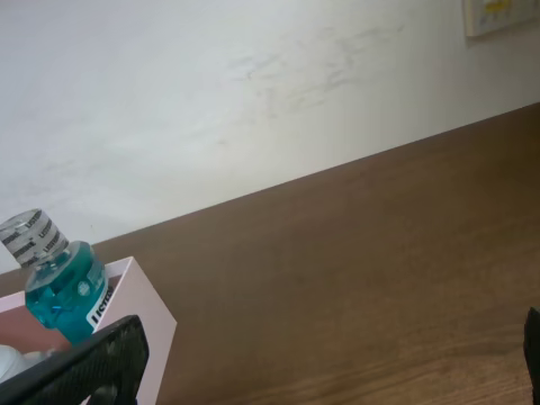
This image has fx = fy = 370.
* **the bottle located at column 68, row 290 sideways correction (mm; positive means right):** -184
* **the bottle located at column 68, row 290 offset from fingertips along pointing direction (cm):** 13.9
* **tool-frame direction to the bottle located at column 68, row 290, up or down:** down
